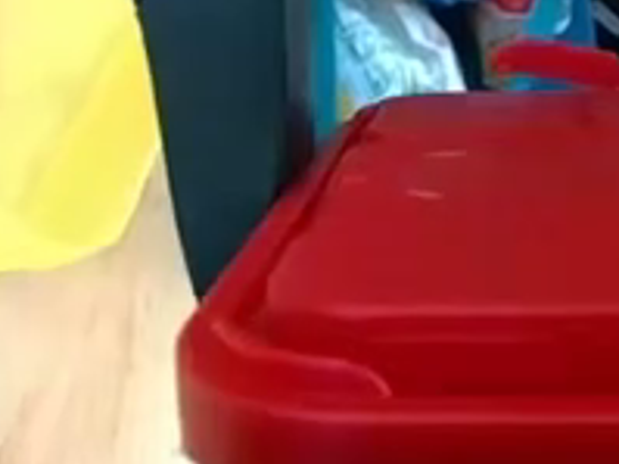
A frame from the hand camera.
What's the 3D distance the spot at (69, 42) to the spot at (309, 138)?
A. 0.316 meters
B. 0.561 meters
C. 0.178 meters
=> A.
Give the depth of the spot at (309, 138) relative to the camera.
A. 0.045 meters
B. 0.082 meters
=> B.
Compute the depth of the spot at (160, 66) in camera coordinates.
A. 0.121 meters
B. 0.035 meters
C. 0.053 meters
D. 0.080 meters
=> D.
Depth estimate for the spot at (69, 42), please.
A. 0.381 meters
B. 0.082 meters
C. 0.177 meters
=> A.
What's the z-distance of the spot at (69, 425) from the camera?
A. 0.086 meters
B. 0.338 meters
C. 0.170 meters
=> B.
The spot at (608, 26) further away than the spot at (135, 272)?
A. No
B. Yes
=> B.
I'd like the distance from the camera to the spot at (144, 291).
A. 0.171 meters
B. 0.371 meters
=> B.
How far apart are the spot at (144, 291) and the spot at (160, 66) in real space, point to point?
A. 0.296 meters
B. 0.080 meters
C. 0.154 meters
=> A.
